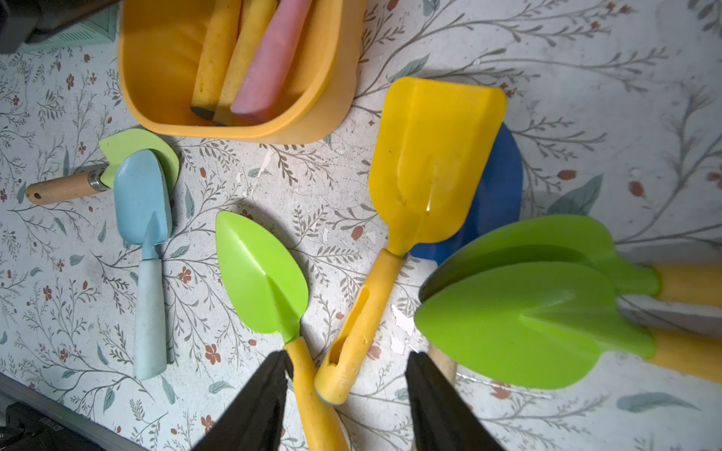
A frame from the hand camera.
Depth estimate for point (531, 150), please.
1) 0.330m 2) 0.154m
2
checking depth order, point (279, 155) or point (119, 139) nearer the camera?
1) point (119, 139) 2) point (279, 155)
2
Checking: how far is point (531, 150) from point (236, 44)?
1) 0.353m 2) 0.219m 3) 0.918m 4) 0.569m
2
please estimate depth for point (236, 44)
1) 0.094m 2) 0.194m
2
